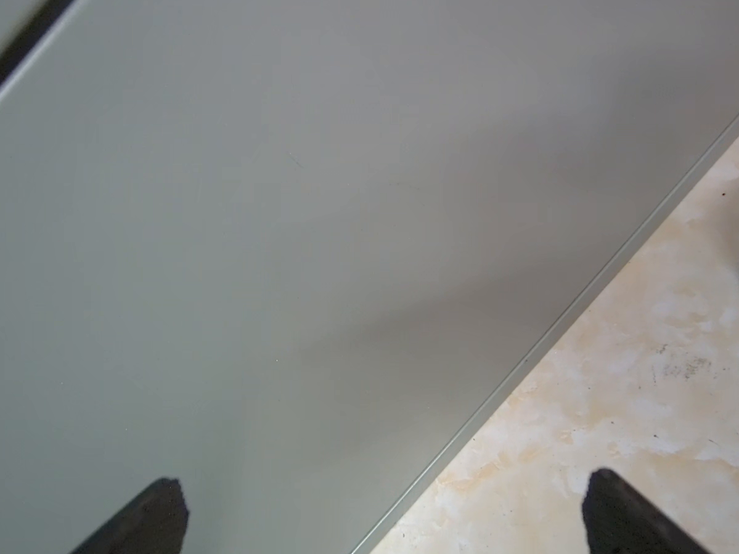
The point at (628, 316) vs the point at (31, 533): is the first one farther from the camera?
Yes
Okay, the point at (706, 151) versus the point at (8, 58): which one's closer to the camera?
The point at (8, 58)
From the camera, how far is the point at (706, 220)? Report lengths in centimetres.
30 cm
